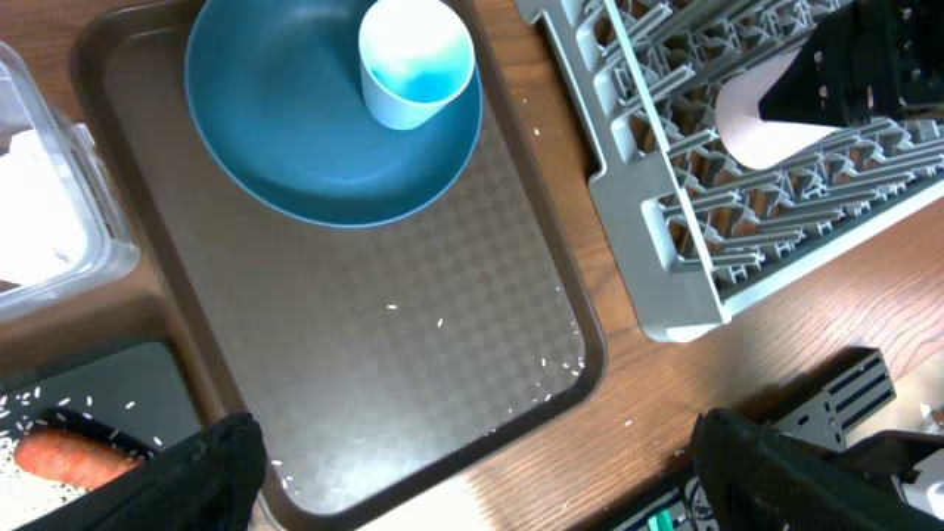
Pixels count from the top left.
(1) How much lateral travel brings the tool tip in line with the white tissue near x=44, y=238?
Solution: left 26.6 cm
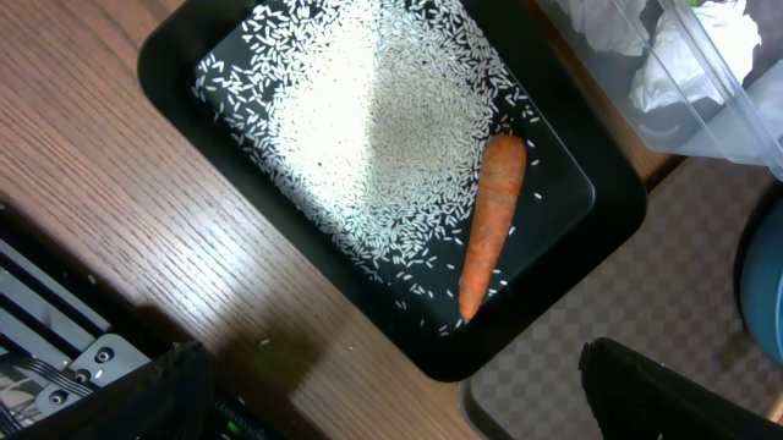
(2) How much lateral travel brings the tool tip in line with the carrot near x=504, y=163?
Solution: right 6.9 cm
